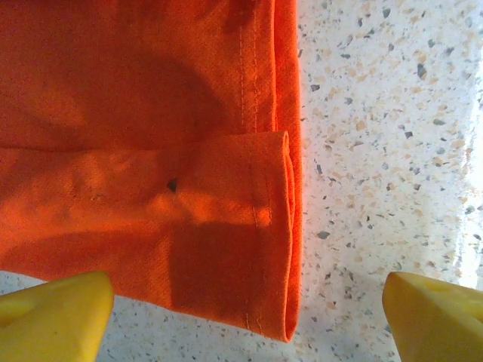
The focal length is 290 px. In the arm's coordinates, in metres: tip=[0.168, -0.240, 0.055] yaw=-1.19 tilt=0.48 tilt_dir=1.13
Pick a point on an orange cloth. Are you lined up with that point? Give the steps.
Orange cloth: pixel (149, 171)
Going straight down, the gripper lands at: (272, 252)
Gap right in the image ≈ -0.062 m
Gap up in the image ≈ 0.033 m
Image right, in the arm's axes = (cos(yaw), sin(yaw)) = (cos(-1.19), sin(-1.19)) = (0.372, -0.928)
Image up, in the arm's axes = (-sin(yaw), cos(yaw)) = (0.928, 0.372)
Move = gap right · image right + gap up · image up = -0.062 · (0.372, -0.928) + 0.033 · (0.928, 0.372) = (0.008, 0.070) m
Goal = tip + move = (0.168, -0.240) + (0.008, 0.070) = (0.176, -0.170) m
Length of the move = √(0.008² + 0.070²) = 0.070 m
Lined up (within 0.02 m)? 0.070 ≥ 0.02, so no
